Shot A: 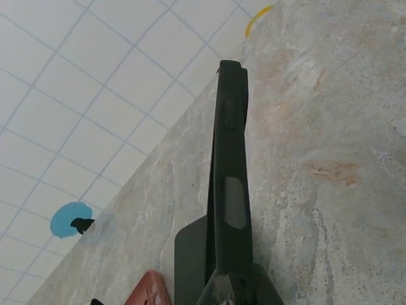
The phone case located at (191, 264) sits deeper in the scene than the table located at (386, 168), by 96 mm.
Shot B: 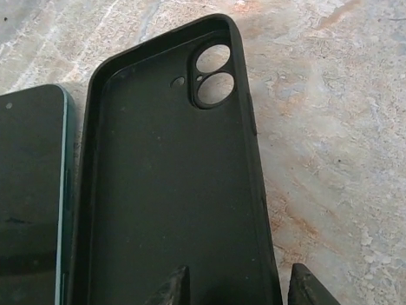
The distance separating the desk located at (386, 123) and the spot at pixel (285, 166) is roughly 46 mm.
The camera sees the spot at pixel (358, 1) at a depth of 166 mm.
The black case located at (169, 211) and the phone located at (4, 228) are 63 mm apart.
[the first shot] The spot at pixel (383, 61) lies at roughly 274 mm from the camera.
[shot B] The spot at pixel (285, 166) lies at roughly 133 mm from the camera.
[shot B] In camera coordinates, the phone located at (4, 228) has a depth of 132 mm.
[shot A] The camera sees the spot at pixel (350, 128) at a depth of 268 mm.
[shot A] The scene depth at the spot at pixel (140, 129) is 568 mm.
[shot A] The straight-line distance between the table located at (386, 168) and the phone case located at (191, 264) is 195 mm.
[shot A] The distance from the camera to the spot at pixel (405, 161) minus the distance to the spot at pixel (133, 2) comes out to -249 mm.
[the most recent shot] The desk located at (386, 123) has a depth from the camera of 132 mm.
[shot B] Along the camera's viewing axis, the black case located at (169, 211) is 123 mm out.
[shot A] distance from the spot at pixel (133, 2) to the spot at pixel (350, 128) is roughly 345 mm
